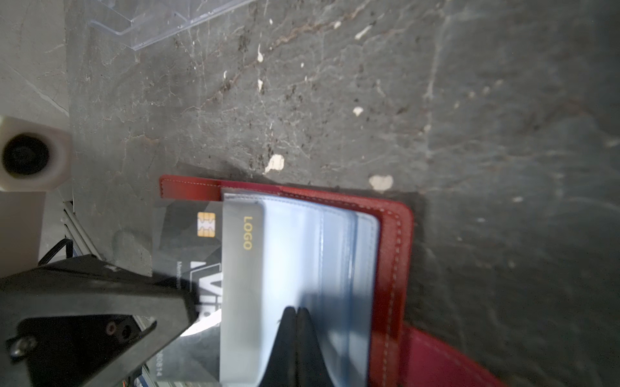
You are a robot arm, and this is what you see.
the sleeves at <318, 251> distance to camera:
0.086 metres
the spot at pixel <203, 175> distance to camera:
0.146 metres
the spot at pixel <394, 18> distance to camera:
0.073 metres
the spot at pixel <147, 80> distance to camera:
0.185 metres
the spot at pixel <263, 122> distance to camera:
0.111 metres
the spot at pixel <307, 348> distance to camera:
0.068 metres
